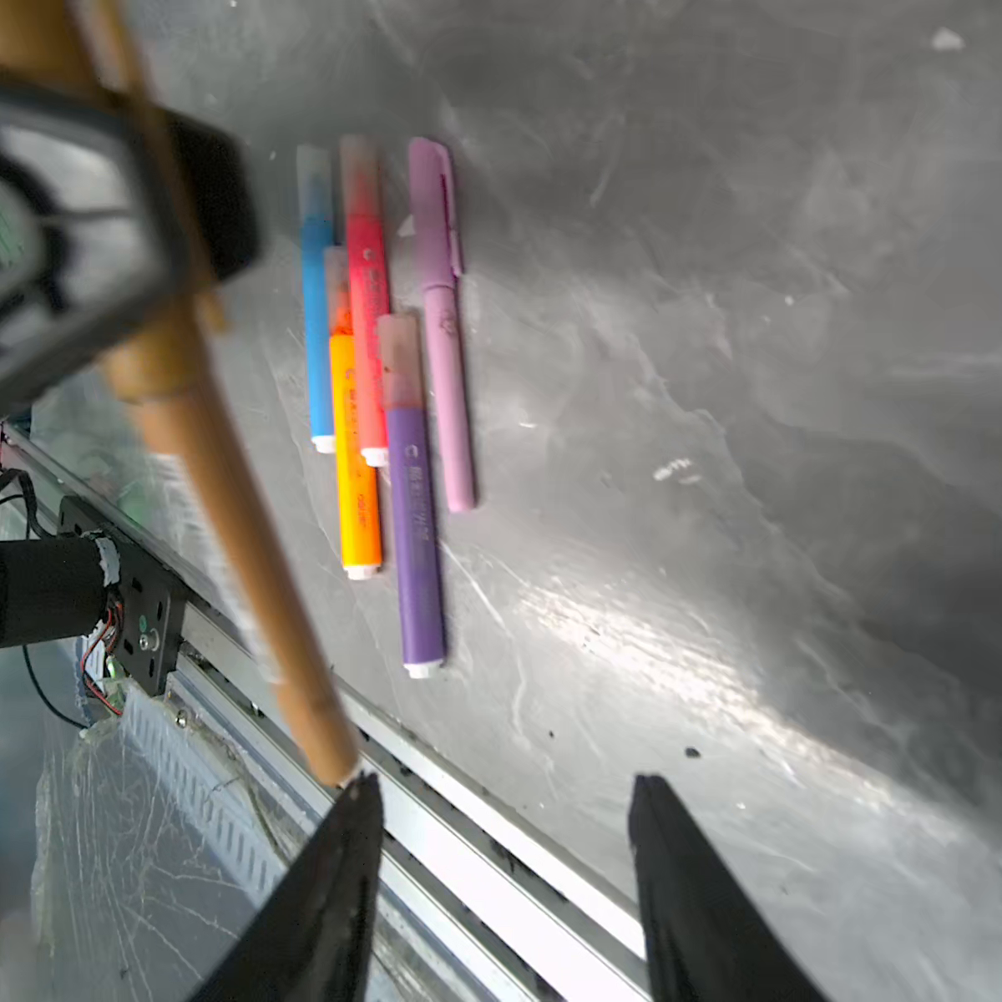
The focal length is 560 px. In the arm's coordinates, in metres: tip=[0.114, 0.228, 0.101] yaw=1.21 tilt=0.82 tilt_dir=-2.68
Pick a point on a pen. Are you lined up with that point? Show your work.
Pen: pixel (235, 520)
Where the gripper would land if lowered vertically: (681, 679)
Gap right in the image ≈ -0.020 m
Gap up in the image ≈ 0.045 m
Image right, in the arm's axes = (cos(yaw), sin(yaw)) = (cos(1.21), sin(1.21)) = (0.353, 0.936)
Image up, in the arm's axes = (-sin(yaw), cos(yaw)) = (-0.936, 0.353)
Move = gap right · image right + gap up · image up = -0.020 · (0.353, 0.936) + 0.045 · (-0.936, 0.353) = (-0.049, -0.003) m
Goal = tip + move = (0.114, 0.228) + (-0.049, -0.003) = (0.065, 0.225) m
Length of the move = √((-0.049)² + (-0.003)²) = 0.049 m
Lined up (within 0.02 m)? 0.049 ≥ 0.02, so no
